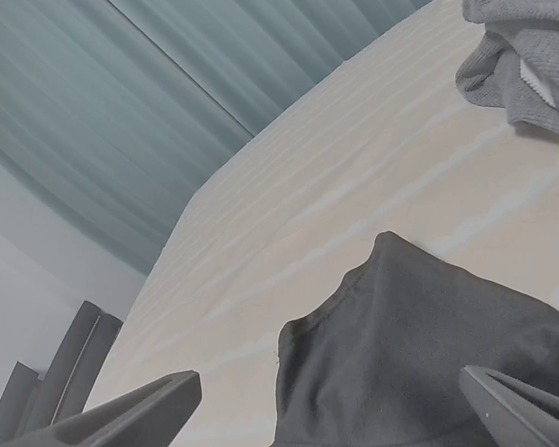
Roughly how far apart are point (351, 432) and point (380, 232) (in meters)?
0.155

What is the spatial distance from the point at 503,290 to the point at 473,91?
0.744 ft

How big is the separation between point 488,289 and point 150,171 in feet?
5.983

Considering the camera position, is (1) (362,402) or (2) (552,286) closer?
(2) (552,286)

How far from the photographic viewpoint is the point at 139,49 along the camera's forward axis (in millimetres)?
1233

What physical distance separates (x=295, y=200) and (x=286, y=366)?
25.5 cm

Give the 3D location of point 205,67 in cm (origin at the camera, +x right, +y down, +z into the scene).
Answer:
(-36.6, -73.4, 126.5)

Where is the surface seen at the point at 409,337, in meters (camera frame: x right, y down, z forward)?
(0.071, 0.064, 0.141)

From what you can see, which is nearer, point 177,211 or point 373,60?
point 373,60

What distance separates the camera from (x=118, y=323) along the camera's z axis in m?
2.017

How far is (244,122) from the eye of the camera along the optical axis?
140.4cm

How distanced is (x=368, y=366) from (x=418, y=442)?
5.2cm

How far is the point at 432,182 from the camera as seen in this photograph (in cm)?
21.9

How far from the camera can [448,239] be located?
0.568 feet

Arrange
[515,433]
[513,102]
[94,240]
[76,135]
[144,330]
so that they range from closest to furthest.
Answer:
[515,433] → [513,102] → [144,330] → [76,135] → [94,240]

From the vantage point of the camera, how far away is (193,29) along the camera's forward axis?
1159 millimetres

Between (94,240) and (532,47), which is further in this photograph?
(94,240)

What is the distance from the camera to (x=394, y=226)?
0.223 metres

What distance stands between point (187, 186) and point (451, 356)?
5.686 ft

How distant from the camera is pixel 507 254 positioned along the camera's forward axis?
133mm

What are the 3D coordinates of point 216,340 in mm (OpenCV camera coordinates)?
(-77, 137, 323)

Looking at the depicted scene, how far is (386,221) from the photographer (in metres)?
0.234

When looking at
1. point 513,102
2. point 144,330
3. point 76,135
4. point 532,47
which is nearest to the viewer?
point 532,47
